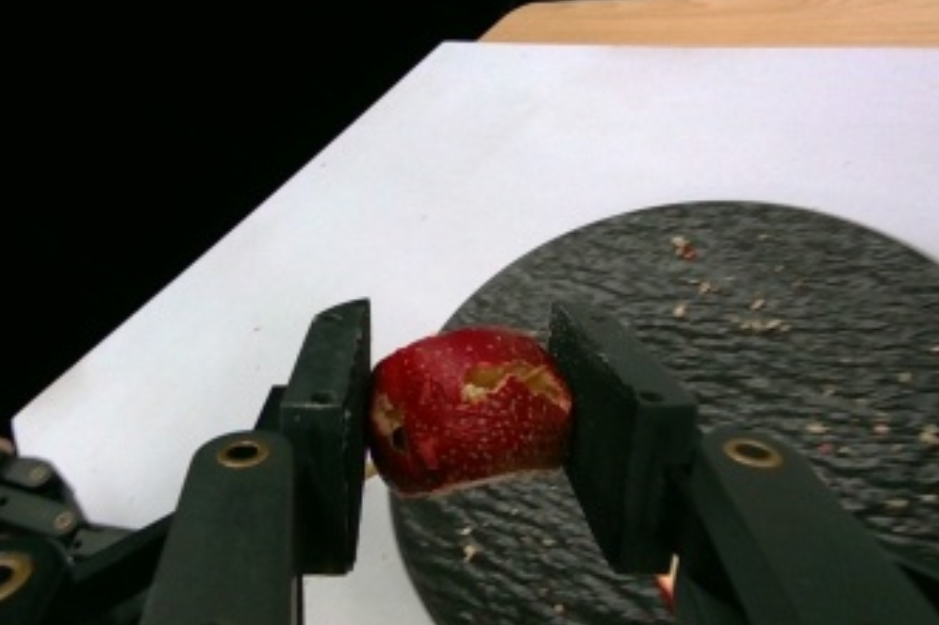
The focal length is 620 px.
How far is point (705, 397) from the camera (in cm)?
22.1
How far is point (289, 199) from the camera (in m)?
0.523
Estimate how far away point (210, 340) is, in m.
0.433
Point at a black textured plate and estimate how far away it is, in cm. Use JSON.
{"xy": [832, 346], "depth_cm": 20.8}
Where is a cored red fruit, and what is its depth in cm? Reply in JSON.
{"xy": [470, 405], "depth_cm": 8.3}
